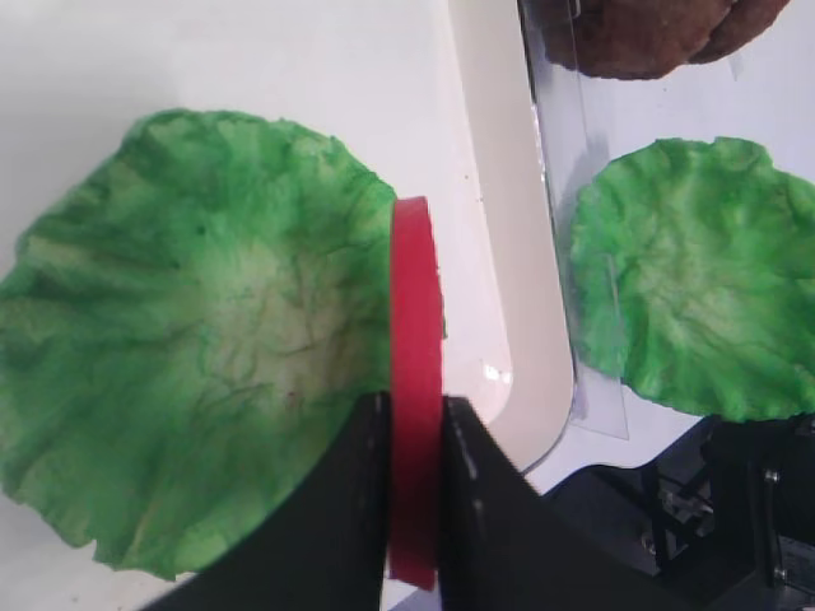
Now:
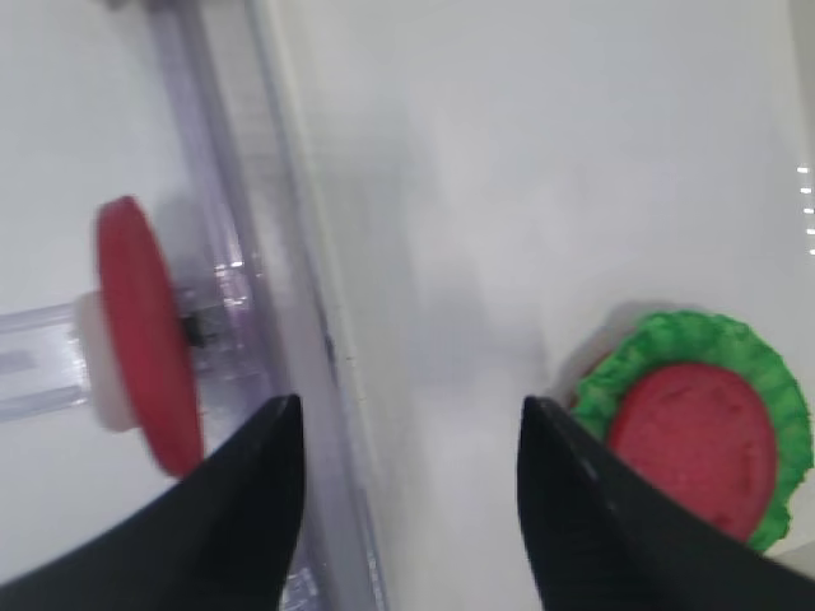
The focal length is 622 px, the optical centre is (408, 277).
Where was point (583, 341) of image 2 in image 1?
[77, 183]
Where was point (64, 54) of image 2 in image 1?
out of view
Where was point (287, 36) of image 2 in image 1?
out of view
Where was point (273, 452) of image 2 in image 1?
on the gripper
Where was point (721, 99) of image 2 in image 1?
out of view
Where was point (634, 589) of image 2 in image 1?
on the gripper
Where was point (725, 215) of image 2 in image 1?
out of view
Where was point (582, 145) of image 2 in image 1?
out of view
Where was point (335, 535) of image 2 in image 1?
out of view
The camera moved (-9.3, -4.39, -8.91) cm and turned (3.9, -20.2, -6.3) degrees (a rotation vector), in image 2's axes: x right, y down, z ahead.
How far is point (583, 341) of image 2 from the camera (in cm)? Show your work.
Same point in image 1: (77, 183)
Lens distortion: small
Corrected for the turn = (77, 183) rotated by (-3.9, 20.2, 6.3) degrees = (332, 214)
Shift in x = 332 − 583 = -251 px
Pixels from centre = 332 − 408 = -76 px
Depth = (focal length × move right − pixels from centre × move ahead) ÷ shift = (622 × (-9.3) − (-76) × (-8.91)) ÷ (-251) = (-5784.6 − 677.16) ÷ (-251) = -6461.76 ÷ (-251) = 25.7 cm
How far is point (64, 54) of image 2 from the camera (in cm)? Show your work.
Same point in image 1: out of view, so can't triangulate
Depth ≈ 20.4 cm
